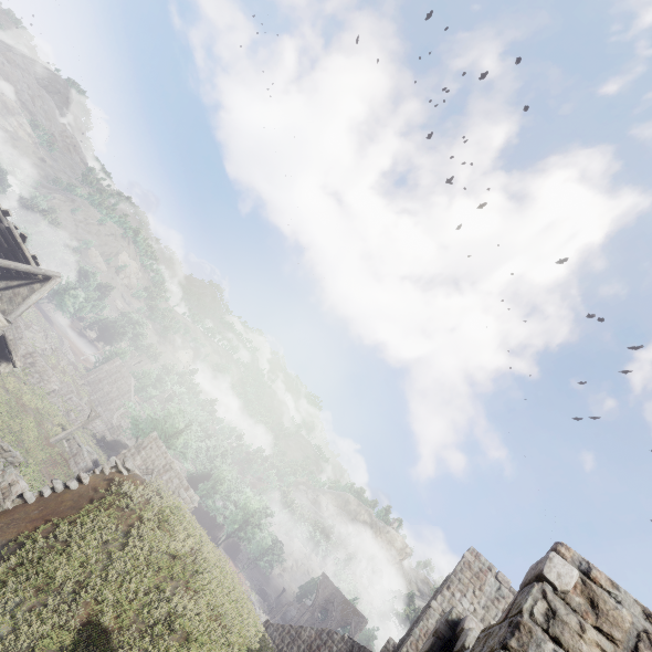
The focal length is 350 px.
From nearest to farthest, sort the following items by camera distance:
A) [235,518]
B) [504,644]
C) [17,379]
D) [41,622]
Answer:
[504,644], [41,622], [17,379], [235,518]

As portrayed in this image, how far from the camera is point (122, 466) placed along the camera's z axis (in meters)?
9.92

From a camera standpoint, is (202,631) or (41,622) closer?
(41,622)

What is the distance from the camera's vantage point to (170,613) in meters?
7.27

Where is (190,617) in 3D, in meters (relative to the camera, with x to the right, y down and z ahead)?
(-2.80, 6.03, 7.45)

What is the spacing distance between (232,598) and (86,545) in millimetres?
3615

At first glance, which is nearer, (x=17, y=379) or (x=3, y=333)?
(x=3, y=333)

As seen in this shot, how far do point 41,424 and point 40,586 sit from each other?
25.5 metres

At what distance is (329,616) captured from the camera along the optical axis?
170 ft

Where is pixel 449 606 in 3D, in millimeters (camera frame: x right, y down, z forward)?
(5273, 11965, 15236)

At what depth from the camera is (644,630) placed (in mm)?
2942

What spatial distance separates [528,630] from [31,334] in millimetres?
58564

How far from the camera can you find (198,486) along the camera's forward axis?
51393 millimetres

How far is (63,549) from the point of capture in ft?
24.9

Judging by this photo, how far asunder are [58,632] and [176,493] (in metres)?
19.5

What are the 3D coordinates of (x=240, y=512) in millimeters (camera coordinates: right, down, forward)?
(-12359, 26960, 51736)

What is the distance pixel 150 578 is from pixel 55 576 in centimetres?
172

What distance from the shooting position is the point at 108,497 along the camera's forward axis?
9101 mm

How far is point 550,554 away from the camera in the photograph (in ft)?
11.0

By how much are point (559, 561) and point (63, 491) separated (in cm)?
1075

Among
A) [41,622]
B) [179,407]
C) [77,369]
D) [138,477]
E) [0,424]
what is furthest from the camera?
[77,369]

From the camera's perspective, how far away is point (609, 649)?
113 inches

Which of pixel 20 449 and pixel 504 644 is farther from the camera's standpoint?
pixel 20 449
